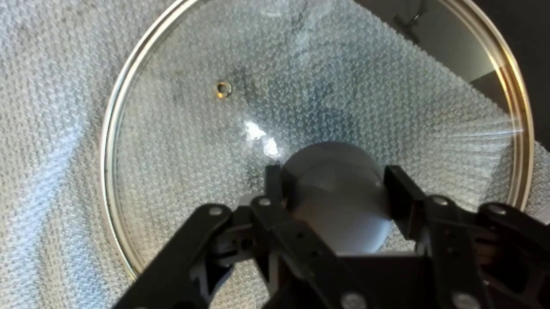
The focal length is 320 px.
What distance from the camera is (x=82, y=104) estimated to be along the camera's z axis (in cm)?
18.8

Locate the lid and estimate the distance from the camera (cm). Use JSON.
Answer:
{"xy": [180, 141], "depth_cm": 19.5}

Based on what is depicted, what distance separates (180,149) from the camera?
19.6cm

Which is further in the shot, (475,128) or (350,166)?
(475,128)

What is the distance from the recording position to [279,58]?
7.44 inches

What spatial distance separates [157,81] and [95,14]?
0.163 feet

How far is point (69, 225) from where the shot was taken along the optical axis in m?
0.20

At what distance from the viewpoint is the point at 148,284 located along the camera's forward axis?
0.08m

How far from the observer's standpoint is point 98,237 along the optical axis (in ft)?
0.67

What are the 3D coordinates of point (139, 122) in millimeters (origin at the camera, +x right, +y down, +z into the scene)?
(-84, -20, 192)

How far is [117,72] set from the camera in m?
0.19

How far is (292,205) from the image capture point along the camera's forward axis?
0.501 ft

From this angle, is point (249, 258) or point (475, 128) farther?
point (475, 128)

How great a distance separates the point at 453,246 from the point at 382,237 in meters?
0.06

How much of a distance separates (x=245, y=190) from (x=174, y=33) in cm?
10.4

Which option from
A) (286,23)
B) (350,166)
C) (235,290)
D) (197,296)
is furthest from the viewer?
(235,290)

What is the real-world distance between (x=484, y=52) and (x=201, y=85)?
0.17m

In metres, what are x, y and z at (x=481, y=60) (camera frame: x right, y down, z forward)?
(0.125, -0.059, 0.194)
